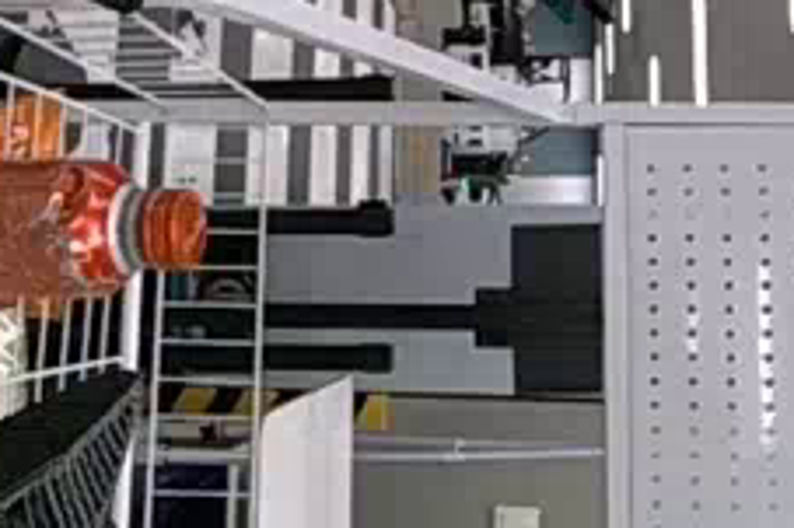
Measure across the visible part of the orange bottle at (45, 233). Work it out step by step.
Actual size: about 6.1 cm
Opposite edges: (45, 162), (45, 298)
Size in the image = 298 - 162 = 136 px
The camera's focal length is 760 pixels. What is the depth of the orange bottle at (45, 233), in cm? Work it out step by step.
Distance = focal length * actual size / size in the image = 760 * 6.1 / 136 = 34.1 cm
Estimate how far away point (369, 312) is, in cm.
140.9
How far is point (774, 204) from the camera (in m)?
0.519
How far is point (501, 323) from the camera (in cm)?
138.2
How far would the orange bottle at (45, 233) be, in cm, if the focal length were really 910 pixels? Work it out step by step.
Distance = focal length * actual size / size in the image = 910 * 6.1 / 136 = 40.8 cm
